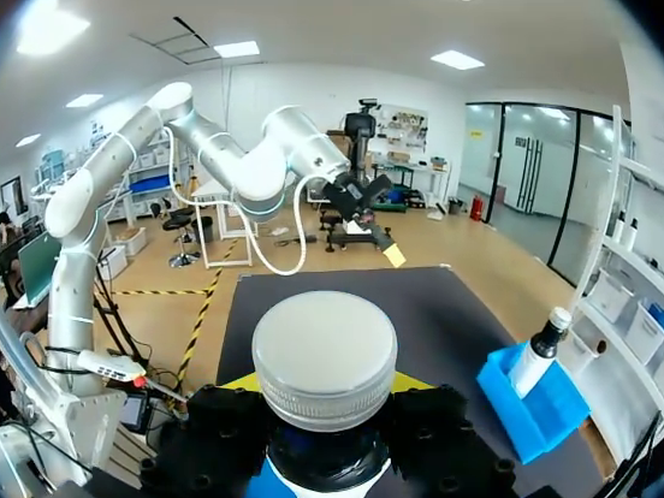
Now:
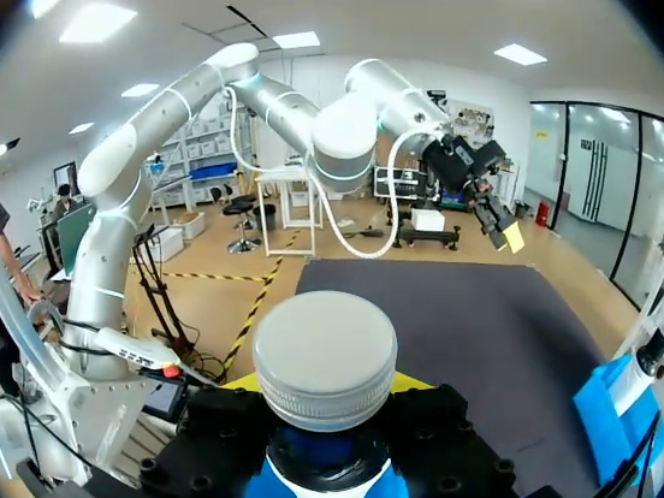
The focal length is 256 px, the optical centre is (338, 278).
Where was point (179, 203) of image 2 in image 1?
[121, 218]
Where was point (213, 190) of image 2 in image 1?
[153, 206]
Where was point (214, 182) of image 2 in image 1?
[153, 195]
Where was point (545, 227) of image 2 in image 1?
[480, 221]
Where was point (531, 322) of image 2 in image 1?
[437, 317]
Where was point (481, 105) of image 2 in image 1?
[416, 108]
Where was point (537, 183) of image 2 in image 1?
[471, 179]
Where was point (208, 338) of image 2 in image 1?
[160, 353]
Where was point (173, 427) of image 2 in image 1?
[144, 437]
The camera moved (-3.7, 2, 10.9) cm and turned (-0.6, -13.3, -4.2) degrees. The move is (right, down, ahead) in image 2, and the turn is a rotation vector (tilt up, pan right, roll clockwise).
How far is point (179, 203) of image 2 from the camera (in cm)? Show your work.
Match in image 1: (121, 218)
Lens distortion: too large to triangulate
Estimated depth: about 381.0 cm
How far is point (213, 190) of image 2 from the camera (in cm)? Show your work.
Match in image 1: (153, 206)
Lens distortion: too large to triangulate
Estimated depth: about 218.0 cm
